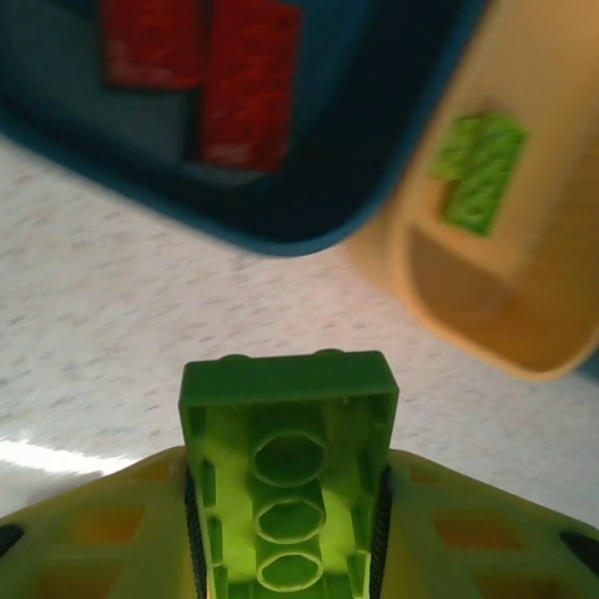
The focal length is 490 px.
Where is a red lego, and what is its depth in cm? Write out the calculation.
Pixel: (152, 36)
Opposite edges: (104, 44), (204, 44)
Size in pixels = 204 − 104 = 100 px
True size ≈ 3.6 cm
Distance = focal length × true size ÷ size in pixels = 490 × 3.6 ÷ 100 = 17.6 cm
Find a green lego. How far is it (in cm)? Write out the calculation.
Pixel: (288, 433)
Opposite edges: (192, 474), (382, 474)
Size in pixels = 382 − 192 = 190 px
True size ≈ 3.1 cm
Distance = focal length × true size ÷ size in pixels = 490 × 3.1 ÷ 190 = 8.0 cm
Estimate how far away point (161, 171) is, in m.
0.203
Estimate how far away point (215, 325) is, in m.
0.237
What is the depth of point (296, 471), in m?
0.079
